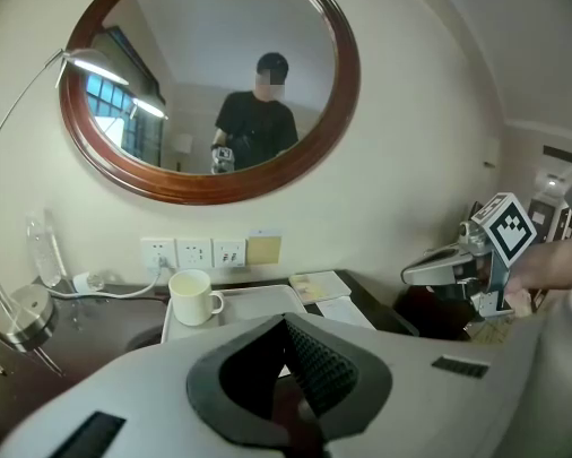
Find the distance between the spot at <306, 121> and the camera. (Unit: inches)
15.8 inches
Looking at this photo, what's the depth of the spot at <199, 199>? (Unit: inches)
14.4 inches
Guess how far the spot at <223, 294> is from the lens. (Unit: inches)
16.2 inches
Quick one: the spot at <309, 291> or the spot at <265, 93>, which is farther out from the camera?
The spot at <309, 291>
